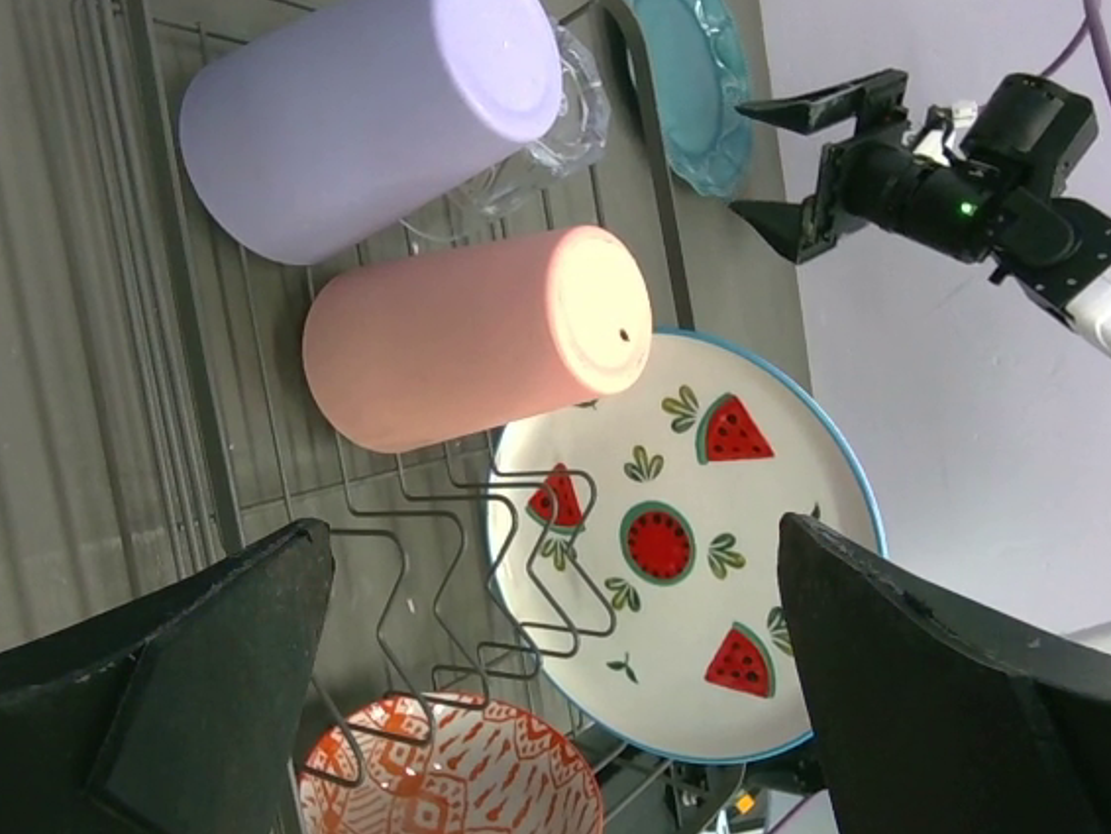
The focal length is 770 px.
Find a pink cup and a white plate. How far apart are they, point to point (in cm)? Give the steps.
Pink cup: at (450, 344), depth ≈ 27.5 cm
White plate: at (717, 448), depth ≈ 34.4 cm
Offset in the image plane ≈ 11.7 cm
Depth offset = 34.4 - 27.5 = 6.9 cm
Distance = √(offset in the image plane² + depth offset²) = √(11.7² + 6.9²) = 13.6 cm
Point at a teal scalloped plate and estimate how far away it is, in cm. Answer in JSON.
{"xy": [686, 20], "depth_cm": 63.7}
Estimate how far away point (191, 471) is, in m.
0.308
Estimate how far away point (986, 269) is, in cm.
71.3
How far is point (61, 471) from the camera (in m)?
0.274
